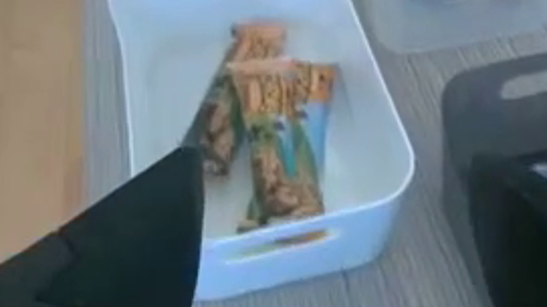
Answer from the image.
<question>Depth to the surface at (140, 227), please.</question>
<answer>7.8 cm from the camera.</answer>
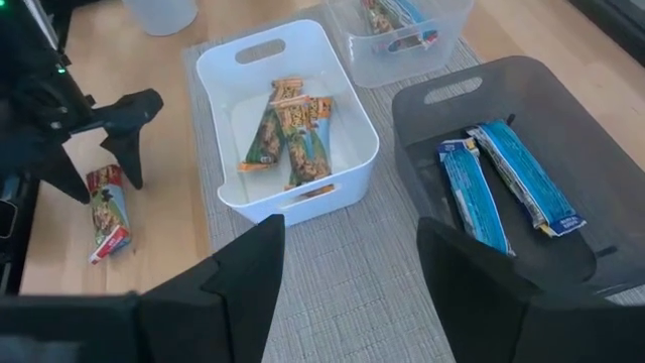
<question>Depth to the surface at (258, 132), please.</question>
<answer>35.5 cm from the camera.</answer>
